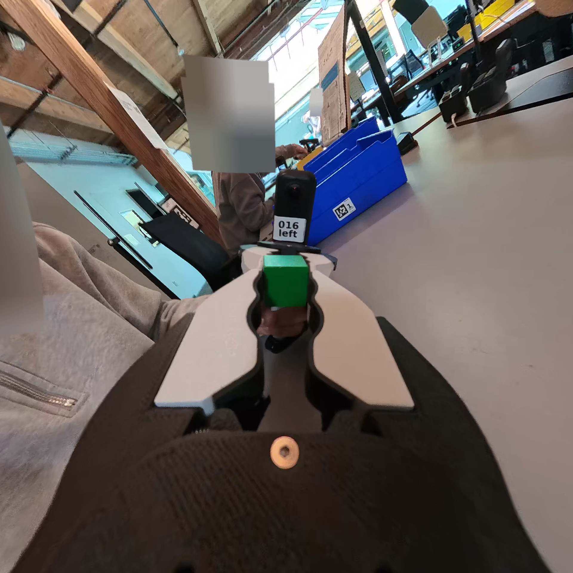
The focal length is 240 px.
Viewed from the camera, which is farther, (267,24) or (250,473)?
(267,24)

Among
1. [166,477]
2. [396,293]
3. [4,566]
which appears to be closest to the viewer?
[166,477]

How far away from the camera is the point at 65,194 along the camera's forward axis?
3.506 m

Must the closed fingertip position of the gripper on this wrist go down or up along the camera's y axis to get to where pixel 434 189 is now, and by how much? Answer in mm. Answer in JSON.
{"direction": "up", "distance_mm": 152}

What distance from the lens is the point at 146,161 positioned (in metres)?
1.716

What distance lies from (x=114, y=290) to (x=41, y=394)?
16.4cm

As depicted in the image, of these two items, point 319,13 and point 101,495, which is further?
point 319,13

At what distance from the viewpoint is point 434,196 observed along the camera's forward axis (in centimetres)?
37.3

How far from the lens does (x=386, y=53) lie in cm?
458.6

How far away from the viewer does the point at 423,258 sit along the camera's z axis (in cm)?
28.0

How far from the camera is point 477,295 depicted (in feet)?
0.669

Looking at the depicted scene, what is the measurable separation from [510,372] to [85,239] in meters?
4.741

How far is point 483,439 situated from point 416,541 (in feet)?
0.103

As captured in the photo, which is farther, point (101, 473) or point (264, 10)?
point (264, 10)

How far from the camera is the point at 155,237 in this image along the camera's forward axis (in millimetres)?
1183

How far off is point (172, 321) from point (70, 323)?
16.3 cm

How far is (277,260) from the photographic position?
14.5cm

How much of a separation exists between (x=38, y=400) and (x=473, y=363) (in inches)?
13.32

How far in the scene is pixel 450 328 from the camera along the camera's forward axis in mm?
196

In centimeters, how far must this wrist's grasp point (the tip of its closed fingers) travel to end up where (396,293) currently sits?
17.1

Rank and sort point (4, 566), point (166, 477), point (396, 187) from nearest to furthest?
point (166, 477) < point (4, 566) < point (396, 187)

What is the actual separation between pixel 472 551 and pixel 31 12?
8.398ft

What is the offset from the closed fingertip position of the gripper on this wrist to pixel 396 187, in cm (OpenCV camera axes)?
(22.3, -19.4, 34.2)

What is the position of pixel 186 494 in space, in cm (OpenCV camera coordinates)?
(-1.9, 3.8, 4.4)

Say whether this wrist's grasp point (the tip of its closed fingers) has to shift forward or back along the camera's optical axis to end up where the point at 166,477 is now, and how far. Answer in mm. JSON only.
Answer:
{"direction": "back", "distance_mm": 99}

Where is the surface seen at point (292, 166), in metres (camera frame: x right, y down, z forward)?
(0.043, -0.887, 1.779)

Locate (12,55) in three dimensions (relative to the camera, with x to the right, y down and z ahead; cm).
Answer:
(-296.7, -250.2, 260.5)
